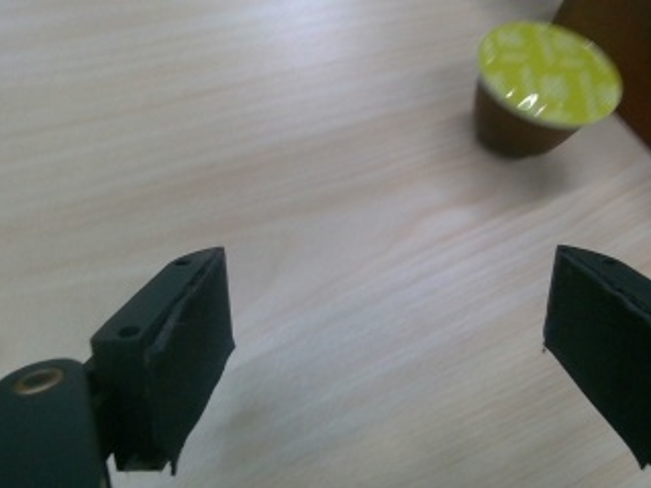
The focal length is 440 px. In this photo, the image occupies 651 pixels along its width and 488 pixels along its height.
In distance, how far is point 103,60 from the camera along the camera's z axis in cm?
19.2

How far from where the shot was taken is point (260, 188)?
0.17 meters

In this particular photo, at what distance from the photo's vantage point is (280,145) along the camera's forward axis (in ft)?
0.58

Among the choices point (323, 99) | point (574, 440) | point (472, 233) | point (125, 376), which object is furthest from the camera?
point (323, 99)

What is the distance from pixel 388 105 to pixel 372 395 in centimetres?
12.2

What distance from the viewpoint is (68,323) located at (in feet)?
0.45

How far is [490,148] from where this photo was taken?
7.23 inches

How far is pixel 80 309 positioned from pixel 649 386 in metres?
0.15

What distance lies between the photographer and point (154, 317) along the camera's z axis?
70 mm

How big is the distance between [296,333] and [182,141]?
3.48 inches

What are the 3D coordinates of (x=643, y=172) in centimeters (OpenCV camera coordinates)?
(13.7, -3.1, 18.3)

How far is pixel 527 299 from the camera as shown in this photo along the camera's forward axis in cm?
15.1

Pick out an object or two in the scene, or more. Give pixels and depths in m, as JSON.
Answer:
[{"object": "capsule", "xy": [543, 90], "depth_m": 0.149}]

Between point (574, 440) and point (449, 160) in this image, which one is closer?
point (574, 440)

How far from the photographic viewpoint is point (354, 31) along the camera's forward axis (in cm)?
21.3

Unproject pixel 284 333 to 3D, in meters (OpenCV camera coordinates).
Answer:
(-0.013, 0.028, 0.140)

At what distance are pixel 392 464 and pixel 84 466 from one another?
0.312ft

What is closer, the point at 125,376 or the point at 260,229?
the point at 125,376
